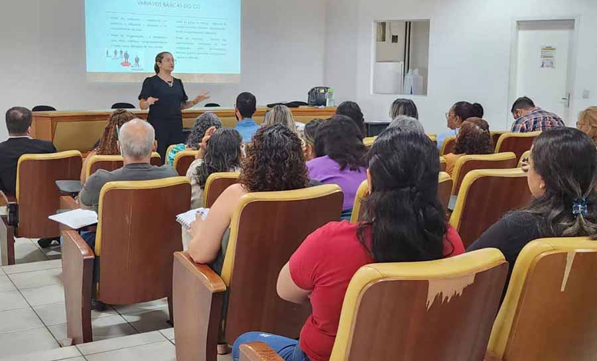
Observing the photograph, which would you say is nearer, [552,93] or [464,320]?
[464,320]

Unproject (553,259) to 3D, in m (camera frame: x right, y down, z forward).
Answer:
(0.61, 0.19, 1.56)

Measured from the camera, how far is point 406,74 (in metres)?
10.4

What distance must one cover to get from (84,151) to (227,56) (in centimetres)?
326

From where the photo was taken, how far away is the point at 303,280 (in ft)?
5.30

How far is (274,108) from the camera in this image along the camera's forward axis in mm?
4816

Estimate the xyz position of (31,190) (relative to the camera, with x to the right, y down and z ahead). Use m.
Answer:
(-1.74, 0.06, 4.25)

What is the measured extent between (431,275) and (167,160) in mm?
3666

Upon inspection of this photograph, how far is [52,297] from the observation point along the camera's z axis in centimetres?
380

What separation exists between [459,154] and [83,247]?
92.7 inches

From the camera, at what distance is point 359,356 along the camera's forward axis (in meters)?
1.38

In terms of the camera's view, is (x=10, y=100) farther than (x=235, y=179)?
Yes

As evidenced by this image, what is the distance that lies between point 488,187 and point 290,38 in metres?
8.16

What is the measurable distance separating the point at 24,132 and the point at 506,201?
3424mm

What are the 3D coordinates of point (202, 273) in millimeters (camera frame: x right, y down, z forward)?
(-336, 328, 2285)

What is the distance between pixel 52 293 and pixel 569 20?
7.26 meters

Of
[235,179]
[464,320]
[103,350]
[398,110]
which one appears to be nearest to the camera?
[464,320]

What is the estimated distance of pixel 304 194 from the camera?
2.25 meters

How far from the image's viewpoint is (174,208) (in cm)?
296

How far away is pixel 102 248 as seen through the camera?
2893 mm

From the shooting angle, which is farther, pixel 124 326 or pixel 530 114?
pixel 530 114

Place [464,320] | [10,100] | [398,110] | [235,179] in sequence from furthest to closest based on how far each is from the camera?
[10,100] → [398,110] → [235,179] → [464,320]

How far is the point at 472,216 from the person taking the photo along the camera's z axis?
292 cm
